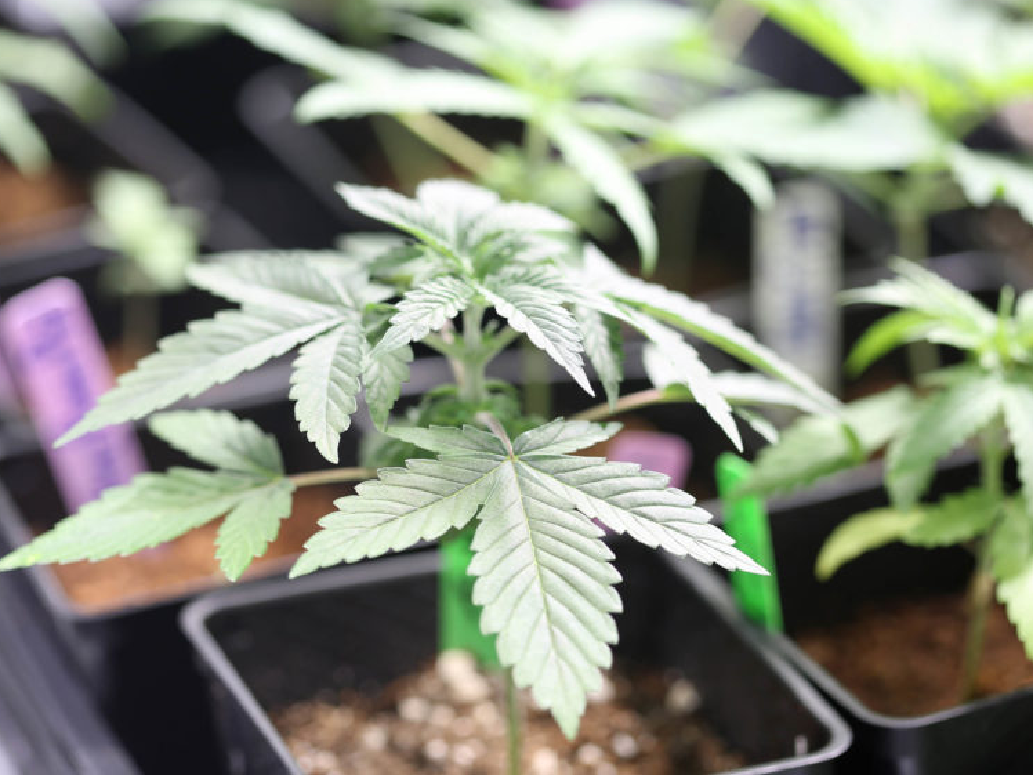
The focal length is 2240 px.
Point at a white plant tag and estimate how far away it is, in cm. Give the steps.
Pixel: (800, 279)
Endpoints: (797, 180), (819, 384)
Span in pixels = √((819 − 797)² + (384 − 180)²) = 205 px
Real span ≈ 5.1 cm
Distance = focal length × real span ÷ span in pixels = 2240 × 5.1 ÷ 205 = 55.7 cm
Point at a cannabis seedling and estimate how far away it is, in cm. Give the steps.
Pixel: (446, 435)
Endpoints: (95, 406), (825, 406)
Span in pixels = 825 − 95 = 730 px
Real span ≈ 12.1 cm
Distance = focal length × real span ÷ span in pixels = 2240 × 12.1 ÷ 730 = 37.1 cm
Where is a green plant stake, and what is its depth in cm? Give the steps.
Pixel: (749, 544)
Endpoints: (728, 452), (768, 630)
Span in pixels = √((768 − 728)² + (630 − 452)²) = 182 px
Real span ≈ 3.5 cm
Distance = focal length × real span ÷ span in pixels = 2240 × 3.5 ÷ 182 = 43.1 cm
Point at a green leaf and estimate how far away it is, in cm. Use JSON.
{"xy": [151, 515], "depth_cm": 38.1}
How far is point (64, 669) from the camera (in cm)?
47.7
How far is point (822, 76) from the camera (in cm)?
67.6
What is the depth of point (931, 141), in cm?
48.8
